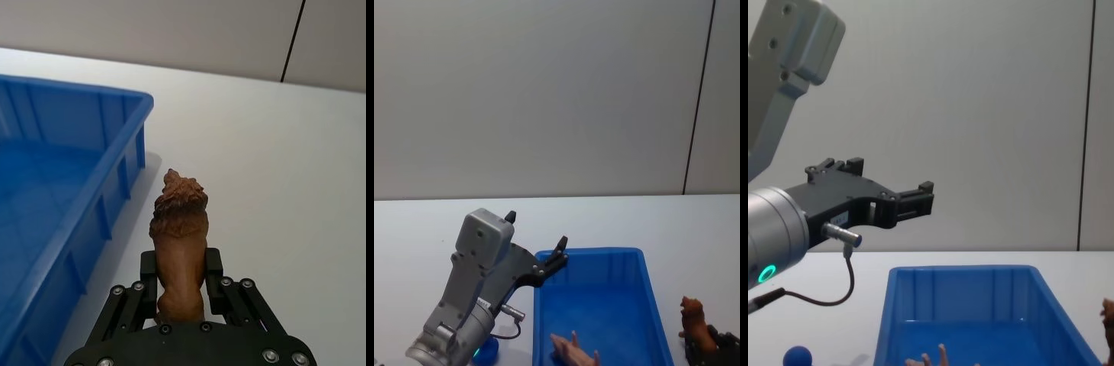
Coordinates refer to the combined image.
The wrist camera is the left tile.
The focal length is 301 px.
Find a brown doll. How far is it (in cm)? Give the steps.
Position in the image: (180, 221)
Opposite edges: (154, 244), (206, 247)
Span in pixels = √((206 − 154)² + (247 − 244)²) = 52 px
Actual span ≈ 2.9 cm
Depth = focal length × actual span ÷ span in pixels = 301 × 2.9 ÷ 52 = 16.8 cm
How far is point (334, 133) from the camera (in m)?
0.358
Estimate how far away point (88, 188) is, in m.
0.179
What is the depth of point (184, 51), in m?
0.488
